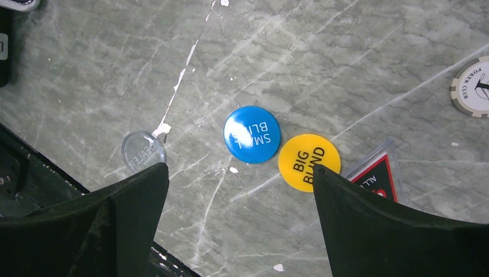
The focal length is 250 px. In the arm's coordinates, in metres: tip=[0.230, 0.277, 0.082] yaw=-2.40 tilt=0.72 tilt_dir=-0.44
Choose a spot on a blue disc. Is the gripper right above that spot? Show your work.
Blue disc: at (252, 134)
Where the gripper would land: (267, 143)
Offset right in the picture: about -0.013 m
Offset up in the picture: about 0.007 m
Picture right, in the arm's axes = (cos(yaw), sin(yaw)) = (cos(-2.40), sin(-2.40)) = (-0.737, -0.675)
Picture up, in the arm's axes = (-sin(yaw), cos(yaw)) = (0.675, -0.737)
Move = offset right * picture right + offset up * picture up = -0.013 * (-0.737, -0.675) + 0.007 * (0.675, -0.737) = (0.014, 0.004) m
Goal = tip + move = (0.230, 0.277) + (0.014, 0.004) = (0.244, 0.281) m
Length of the move = sqrt(0.014^2 + 0.004^2) = 0.015 m
Lined up (within 0.02 m)? 0.015 < 0.02, so yes
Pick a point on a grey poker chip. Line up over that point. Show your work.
Grey poker chip: at (473, 86)
Where the gripper would land: (267, 143)
Offset right in the picture: about 0.138 m
Offset up in the picture: about 0.047 m
Picture right, in the arm's axes = (cos(yaw), sin(yaw)) = (cos(-2.40), sin(-2.40)) = (-0.737, -0.675)
Picture up, in the arm's axes = (-sin(yaw), cos(yaw)) = (0.675, -0.737)
Move = offset right * picture right + offset up * picture up = 0.138 * (-0.737, -0.675) + 0.047 * (0.675, -0.737) = (-0.070, -0.128) m
Goal = tip + move = (0.230, 0.277) + (-0.070, -0.128) = (0.160, 0.149) m
Length of the move = sqrt((-0.070)^2 + (-0.128)^2) = 0.146 m
Lined up to begin with (within 0.02 m)? 0.146 >= 0.02, so no
